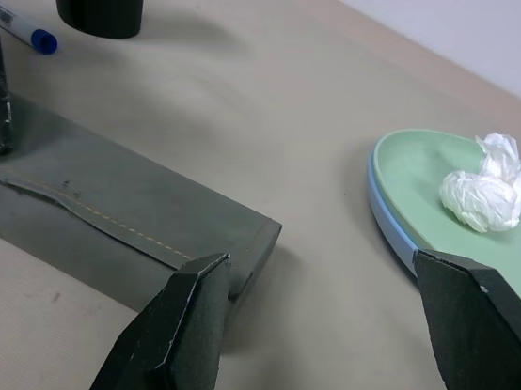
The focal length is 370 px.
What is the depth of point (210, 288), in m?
0.08
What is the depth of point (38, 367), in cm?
10.9
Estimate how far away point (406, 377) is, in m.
0.15
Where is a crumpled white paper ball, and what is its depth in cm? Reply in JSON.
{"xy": [486, 187], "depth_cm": 20.4}
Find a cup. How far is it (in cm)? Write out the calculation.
Position in the image: (100, 14)
Edge pixels: (62, 19), (141, 19)
Apparent size = 141 - 62 = 79 px
Real size ≈ 5.3 cm
Distance from the camera = focal length · real size / apparent size = 370 · 5.3 / 79 = 24.8 cm
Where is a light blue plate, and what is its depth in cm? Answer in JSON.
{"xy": [387, 211], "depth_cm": 18.0}
